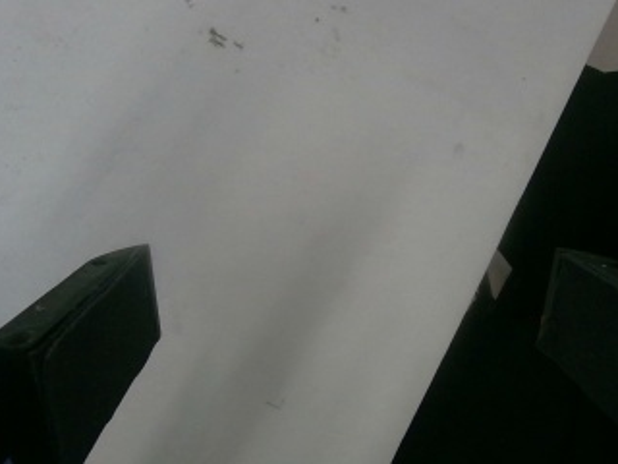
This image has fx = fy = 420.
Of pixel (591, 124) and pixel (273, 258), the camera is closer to pixel (273, 258).
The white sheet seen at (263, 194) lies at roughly 18.9 cm from the camera.
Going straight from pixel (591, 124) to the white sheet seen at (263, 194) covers 30.8 cm.
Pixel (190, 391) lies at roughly 18.1 cm from the camera.
